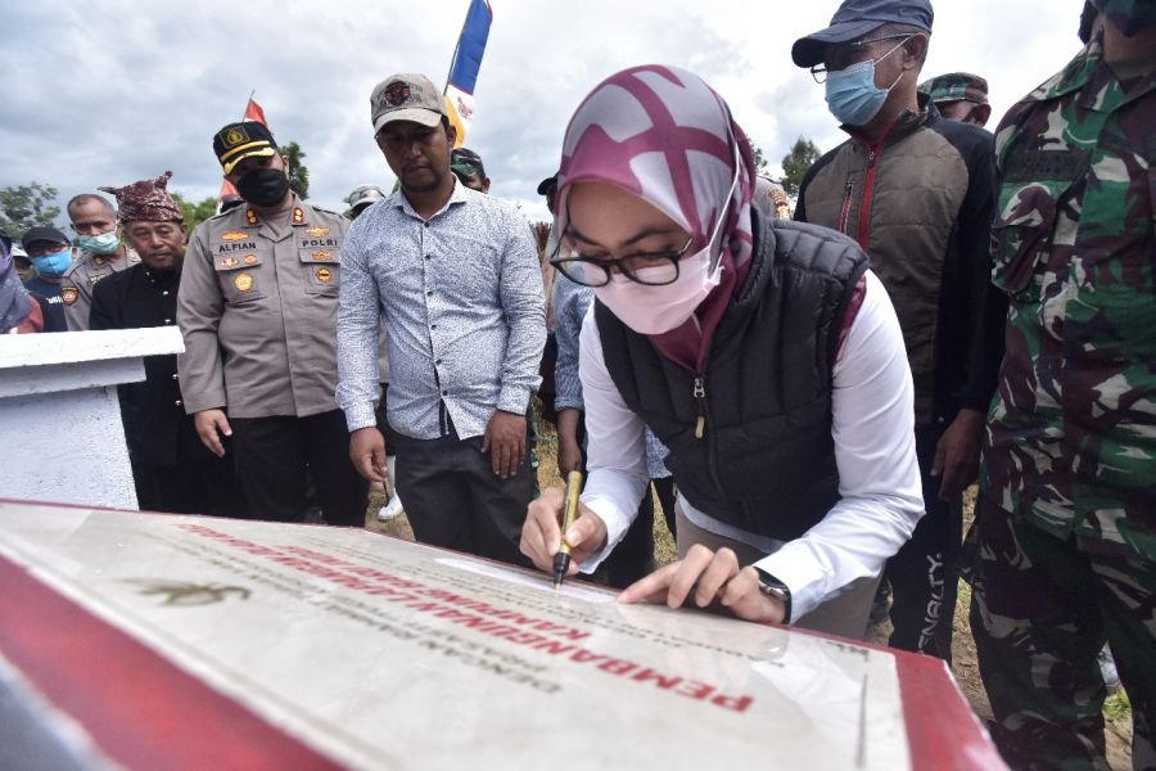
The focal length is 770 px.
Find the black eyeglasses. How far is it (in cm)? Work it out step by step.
Location: (624, 266)
Endpoints: (550, 262), (677, 266)
Size in pixels = sqrt((677 - 550)**2 + (266 - 262)**2) = 127 px
Real size ~ 13.6 cm
Depth = focal length * real size / size in pixels = 770 * 13.6 / 127 = 82.5 cm
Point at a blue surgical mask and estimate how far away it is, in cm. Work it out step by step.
Location: (857, 91)
Endpoints: (835, 118), (904, 41)
Size in pixels = sqrt((904 - 835)**2 + (118 - 41)**2) = 103 px
Real size ~ 19.2 cm
Depth = focal length * real size / size in pixels = 770 * 19.2 / 103 = 143.5 cm
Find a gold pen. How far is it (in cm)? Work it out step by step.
Location: (565, 526)
Endpoints: (556, 590), (576, 472)
Size in pixels = sqrt((576 - 556)**2 + (590 - 472)**2) = 120 px
Real size ~ 12.9 cm
Depth = focal length * real size / size in pixels = 770 * 12.9 / 120 = 82.8 cm
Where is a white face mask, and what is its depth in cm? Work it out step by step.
Location: (663, 297)
Endpoints: (612, 311), (721, 275)
Size in pixels = sqrt((721 - 612)**2 + (311 - 275)**2) = 115 px
Real size ~ 12.6 cm
Depth = focal length * real size / size in pixels = 770 * 12.6 / 115 = 84.4 cm
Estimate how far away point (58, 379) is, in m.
1.08
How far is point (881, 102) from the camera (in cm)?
140.9
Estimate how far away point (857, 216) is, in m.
1.42
